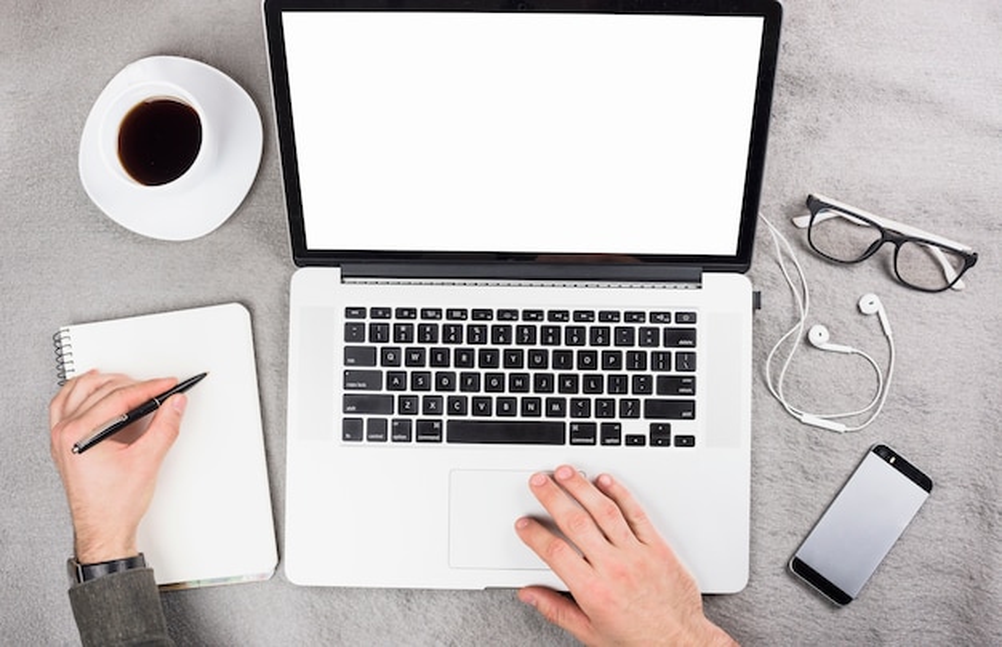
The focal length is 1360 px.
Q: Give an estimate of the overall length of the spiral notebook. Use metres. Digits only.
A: 0.218
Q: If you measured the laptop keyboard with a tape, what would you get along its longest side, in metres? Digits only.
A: 0.268
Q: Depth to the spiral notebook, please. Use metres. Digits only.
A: 1.065
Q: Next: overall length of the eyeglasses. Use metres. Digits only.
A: 0.142
